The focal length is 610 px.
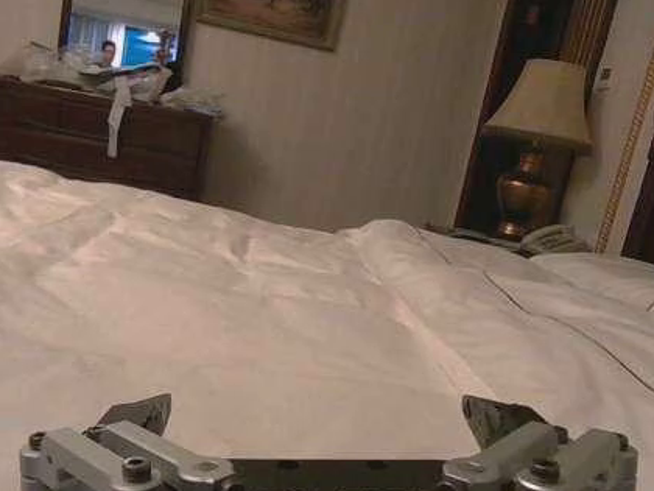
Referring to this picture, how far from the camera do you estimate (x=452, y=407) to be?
25.04 inches

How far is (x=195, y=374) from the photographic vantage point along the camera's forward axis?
60.3 centimetres

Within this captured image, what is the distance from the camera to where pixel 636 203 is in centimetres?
211.4

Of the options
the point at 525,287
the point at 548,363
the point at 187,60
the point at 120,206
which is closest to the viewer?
the point at 548,363

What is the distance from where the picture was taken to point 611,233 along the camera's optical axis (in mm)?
2336

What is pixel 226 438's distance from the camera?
0.50 meters

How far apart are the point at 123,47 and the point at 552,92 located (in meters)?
2.32

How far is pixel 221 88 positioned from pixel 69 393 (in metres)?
3.28

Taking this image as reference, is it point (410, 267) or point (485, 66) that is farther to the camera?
point (485, 66)

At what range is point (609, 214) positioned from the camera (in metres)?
2.37

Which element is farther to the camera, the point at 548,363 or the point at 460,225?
the point at 460,225

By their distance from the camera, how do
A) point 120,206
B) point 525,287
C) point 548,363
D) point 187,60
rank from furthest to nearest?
point 187,60 → point 120,206 → point 525,287 → point 548,363

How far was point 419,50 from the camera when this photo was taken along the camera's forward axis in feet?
12.20

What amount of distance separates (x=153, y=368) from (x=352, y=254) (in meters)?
0.95

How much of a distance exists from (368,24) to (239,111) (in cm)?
91.7

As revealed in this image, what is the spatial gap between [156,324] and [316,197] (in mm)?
3104

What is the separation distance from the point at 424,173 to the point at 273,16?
4.285ft

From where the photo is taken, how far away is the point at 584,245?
90.51 inches

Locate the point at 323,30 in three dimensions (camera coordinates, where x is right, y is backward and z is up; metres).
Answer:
(-0.028, -3.610, 1.258)

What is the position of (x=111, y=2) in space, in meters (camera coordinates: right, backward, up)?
(-1.211, -3.376, 1.364)

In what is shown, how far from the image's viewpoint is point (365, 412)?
59.7 centimetres

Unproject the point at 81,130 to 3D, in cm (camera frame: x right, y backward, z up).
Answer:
(-125.6, -305.8, 59.1)

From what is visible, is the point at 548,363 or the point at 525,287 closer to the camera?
the point at 548,363
